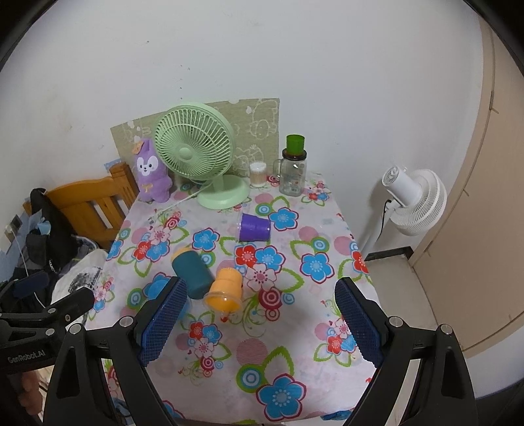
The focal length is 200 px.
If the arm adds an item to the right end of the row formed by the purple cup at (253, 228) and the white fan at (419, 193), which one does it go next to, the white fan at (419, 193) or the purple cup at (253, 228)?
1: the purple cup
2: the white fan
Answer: 2: the white fan
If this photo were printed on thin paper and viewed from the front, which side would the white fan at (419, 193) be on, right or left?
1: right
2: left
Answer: 1: right
